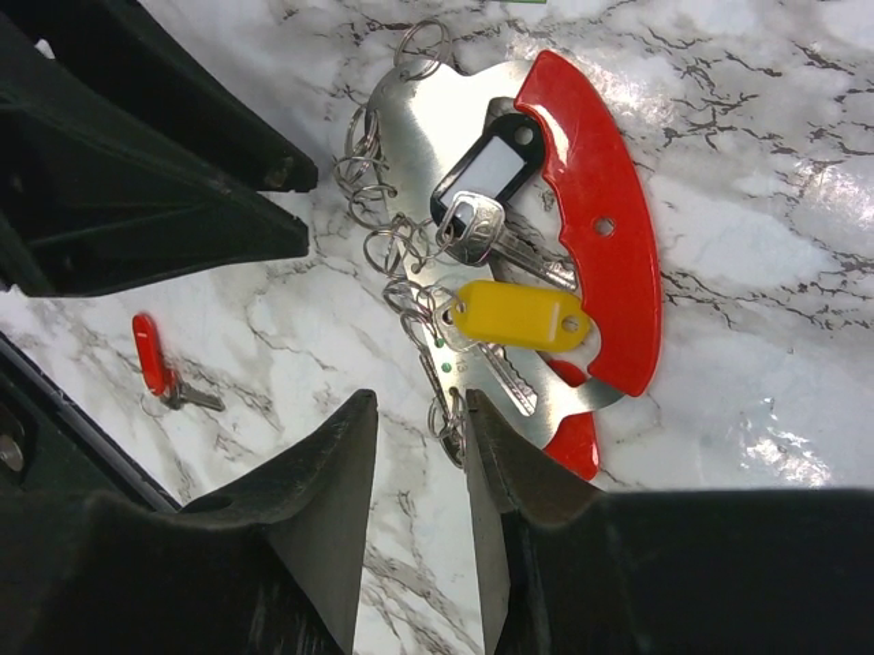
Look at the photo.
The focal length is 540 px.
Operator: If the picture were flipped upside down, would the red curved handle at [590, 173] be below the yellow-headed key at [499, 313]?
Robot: yes
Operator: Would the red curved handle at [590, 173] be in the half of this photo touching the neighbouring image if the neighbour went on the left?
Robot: no
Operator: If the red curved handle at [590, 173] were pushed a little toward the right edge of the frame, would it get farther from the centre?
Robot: yes
